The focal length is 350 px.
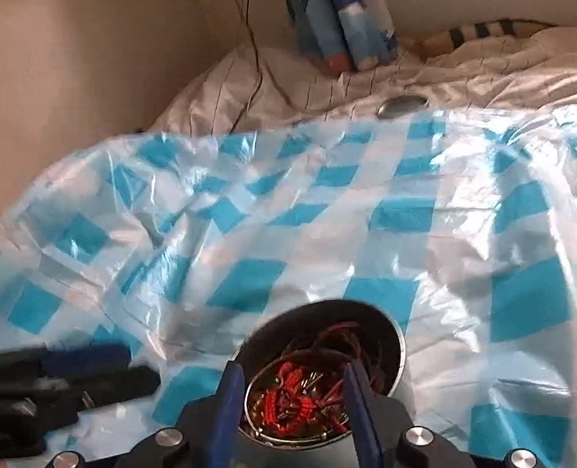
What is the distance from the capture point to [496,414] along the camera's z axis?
13.6cm

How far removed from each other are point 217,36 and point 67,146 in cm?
67.3

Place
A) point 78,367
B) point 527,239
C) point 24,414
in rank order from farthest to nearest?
point 527,239, point 78,367, point 24,414

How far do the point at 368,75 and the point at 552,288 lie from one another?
700 mm

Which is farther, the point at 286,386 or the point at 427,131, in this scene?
the point at 427,131

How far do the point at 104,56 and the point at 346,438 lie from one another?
1034 mm

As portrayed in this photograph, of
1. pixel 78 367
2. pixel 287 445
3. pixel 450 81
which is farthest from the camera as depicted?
pixel 450 81

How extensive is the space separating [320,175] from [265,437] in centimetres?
37.7

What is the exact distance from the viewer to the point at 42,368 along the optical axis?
0.542ft

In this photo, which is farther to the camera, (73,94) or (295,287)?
(73,94)

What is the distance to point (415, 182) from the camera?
36.8 centimetres

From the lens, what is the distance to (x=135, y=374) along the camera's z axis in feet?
0.470

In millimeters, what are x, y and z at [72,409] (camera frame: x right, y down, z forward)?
(-89, 67, 110)

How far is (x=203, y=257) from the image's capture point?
361 mm

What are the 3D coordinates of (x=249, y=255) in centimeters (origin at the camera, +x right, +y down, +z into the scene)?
(-3.8, 2.0, 33.7)

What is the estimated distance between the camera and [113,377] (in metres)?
0.135

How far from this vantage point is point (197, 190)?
54.1 cm

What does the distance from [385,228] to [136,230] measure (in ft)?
1.049

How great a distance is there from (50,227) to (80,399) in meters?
0.323

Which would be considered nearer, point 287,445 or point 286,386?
point 287,445

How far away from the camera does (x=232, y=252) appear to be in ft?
1.170

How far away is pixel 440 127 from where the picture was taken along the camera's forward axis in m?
0.466

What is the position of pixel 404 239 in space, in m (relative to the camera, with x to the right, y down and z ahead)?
(0.100, 0.003, 0.294)
